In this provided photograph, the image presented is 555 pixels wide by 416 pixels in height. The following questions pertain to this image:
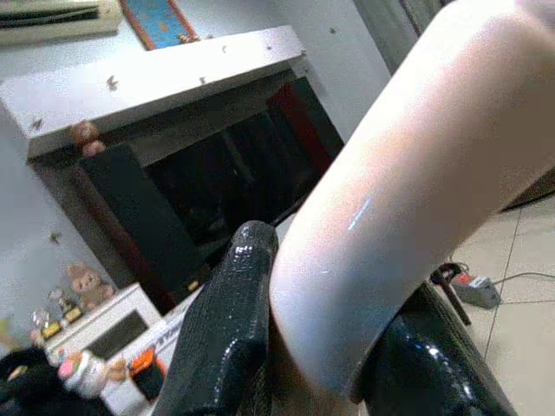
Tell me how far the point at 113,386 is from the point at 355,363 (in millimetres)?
876

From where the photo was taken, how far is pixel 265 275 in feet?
0.217

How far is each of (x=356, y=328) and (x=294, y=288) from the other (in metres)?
0.013

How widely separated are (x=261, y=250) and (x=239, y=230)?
0.011 meters

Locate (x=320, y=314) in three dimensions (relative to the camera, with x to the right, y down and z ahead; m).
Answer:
(0.008, 0.019, 0.061)

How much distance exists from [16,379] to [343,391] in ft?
2.391

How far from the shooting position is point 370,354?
2.49 inches

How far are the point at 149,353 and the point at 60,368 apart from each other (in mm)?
199

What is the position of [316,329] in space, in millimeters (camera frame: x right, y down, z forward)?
(7, 22, 61)

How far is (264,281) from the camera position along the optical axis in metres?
0.065

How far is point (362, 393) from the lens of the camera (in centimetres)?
6.6

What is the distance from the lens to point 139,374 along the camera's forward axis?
0.776 metres

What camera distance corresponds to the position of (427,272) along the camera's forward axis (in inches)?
2.37

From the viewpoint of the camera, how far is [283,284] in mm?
64

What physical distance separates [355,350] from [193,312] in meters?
0.029

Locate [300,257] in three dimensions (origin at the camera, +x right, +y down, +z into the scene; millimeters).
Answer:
(4, 10, 62)

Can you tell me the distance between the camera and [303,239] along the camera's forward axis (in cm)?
6.2

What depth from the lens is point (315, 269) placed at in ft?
0.200
